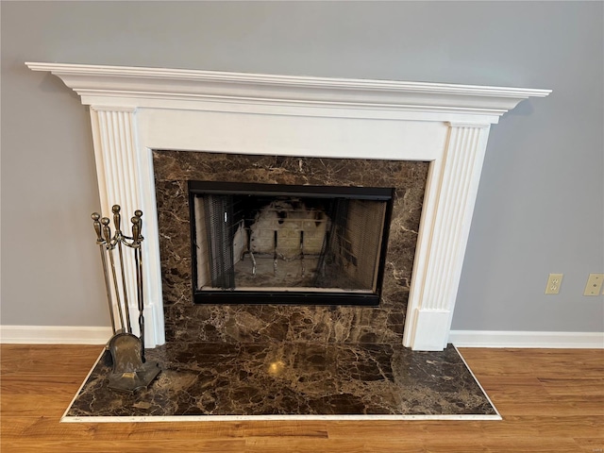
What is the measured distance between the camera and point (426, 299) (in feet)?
6.50

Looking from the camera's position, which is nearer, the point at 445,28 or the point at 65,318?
the point at 445,28

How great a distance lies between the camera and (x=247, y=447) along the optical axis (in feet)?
4.91

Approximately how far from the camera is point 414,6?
62.0 inches

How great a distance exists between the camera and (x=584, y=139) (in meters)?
1.82

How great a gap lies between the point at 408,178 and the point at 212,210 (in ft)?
3.07

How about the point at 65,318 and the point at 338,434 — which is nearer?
the point at 338,434

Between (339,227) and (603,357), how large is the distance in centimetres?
162

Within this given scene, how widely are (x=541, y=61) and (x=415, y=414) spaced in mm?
1594

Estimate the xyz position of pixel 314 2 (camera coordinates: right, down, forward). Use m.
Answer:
(0.05, -0.88, 1.55)

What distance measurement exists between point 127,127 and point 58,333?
115cm

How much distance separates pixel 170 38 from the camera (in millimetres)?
1567

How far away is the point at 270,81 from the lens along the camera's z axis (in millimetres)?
1521

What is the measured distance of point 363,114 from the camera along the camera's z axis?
1.67 metres

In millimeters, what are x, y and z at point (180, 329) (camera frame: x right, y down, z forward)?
(-616, 525, 2008)

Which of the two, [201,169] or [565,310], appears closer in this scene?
[201,169]

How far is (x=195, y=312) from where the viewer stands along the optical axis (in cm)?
199

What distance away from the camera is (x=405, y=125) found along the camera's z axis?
1.70 metres

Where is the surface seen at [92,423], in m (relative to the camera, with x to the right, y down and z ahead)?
(-0.83, 0.78, 1.56)

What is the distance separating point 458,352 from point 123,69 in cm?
204

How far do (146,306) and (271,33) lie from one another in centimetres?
134
